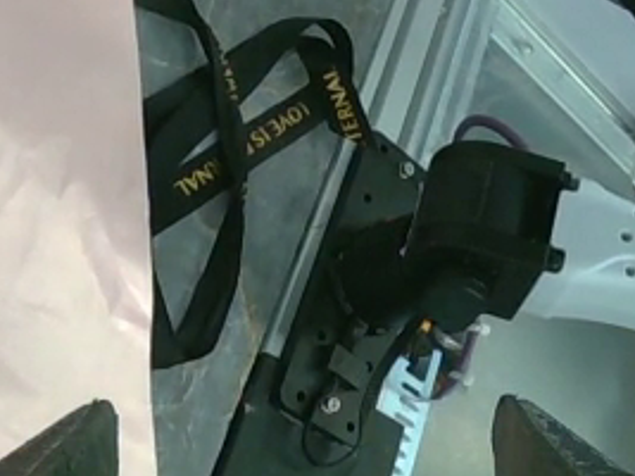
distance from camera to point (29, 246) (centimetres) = 43.5
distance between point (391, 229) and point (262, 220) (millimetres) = 76
